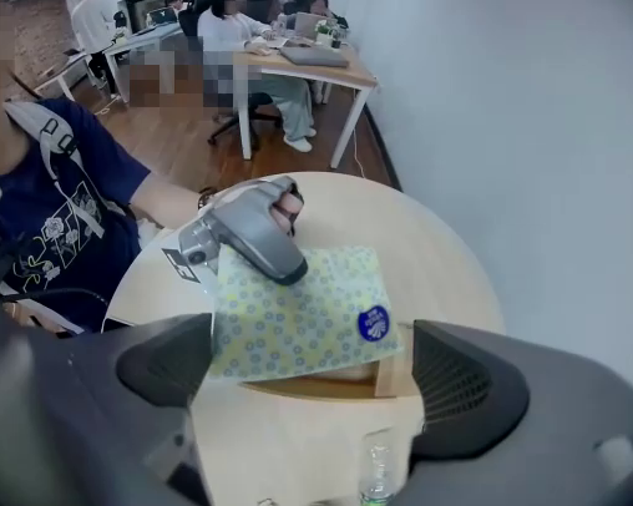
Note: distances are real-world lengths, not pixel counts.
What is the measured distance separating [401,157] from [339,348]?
1623 mm

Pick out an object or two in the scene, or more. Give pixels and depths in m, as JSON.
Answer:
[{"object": "pack", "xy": [293, 315], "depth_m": 0.123}, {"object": "box", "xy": [319, 386], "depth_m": 0.245}]

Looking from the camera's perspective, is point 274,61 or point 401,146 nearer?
point 274,61

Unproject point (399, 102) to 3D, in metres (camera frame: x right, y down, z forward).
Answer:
(0.756, -1.302, 1.281)

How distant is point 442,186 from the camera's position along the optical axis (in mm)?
1027

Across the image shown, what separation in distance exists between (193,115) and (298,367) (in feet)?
7.207

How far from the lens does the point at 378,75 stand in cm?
148.2

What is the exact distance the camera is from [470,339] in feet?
0.134

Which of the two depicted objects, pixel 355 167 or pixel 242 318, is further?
pixel 355 167

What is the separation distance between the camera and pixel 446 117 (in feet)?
3.013

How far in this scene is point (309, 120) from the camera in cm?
121.2

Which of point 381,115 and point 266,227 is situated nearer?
point 266,227

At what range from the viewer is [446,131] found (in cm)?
94.2

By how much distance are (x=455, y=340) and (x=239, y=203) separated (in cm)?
14.3

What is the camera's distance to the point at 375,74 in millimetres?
1514

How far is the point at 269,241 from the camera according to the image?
4.83 inches

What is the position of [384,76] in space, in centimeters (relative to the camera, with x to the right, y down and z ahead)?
(73.9, -180.2, 140.2)

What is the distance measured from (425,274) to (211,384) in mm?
474
